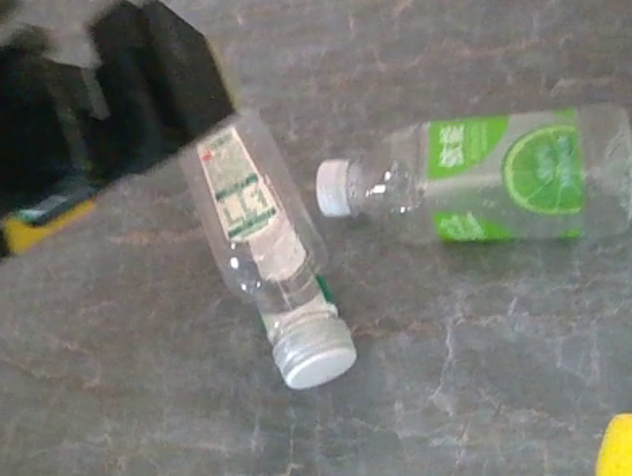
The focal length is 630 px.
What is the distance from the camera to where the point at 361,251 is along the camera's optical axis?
38.0 cm

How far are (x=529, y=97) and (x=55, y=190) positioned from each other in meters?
0.296

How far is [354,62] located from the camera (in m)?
0.454

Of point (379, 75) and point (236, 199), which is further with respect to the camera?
point (379, 75)

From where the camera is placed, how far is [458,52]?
43.0cm

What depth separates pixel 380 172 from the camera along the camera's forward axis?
1.128 feet

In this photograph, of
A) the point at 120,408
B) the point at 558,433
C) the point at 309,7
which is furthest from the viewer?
the point at 309,7

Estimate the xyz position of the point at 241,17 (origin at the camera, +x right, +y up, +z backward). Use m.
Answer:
(-0.062, 0.184, -0.516)

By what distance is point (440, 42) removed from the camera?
43.9 cm

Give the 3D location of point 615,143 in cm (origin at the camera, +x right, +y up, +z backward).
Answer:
(14.2, 4.5, -30.6)

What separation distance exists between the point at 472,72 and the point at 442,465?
247mm

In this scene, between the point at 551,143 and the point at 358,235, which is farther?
the point at 358,235

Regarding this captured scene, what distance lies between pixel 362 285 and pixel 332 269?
0.022 meters

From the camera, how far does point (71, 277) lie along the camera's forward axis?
1.431 feet

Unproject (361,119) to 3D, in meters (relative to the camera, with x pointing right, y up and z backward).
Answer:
(0.030, 0.081, -0.427)

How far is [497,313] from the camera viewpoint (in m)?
0.339

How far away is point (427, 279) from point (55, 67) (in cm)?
22.7

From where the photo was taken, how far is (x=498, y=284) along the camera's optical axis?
34.6cm

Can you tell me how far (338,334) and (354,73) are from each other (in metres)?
0.210

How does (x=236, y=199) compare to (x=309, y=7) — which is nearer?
(x=236, y=199)

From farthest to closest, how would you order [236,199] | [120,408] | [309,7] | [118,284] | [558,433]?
[309,7] > [118,284] > [120,408] > [236,199] > [558,433]

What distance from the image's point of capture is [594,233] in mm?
341

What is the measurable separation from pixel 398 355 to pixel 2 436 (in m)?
0.253
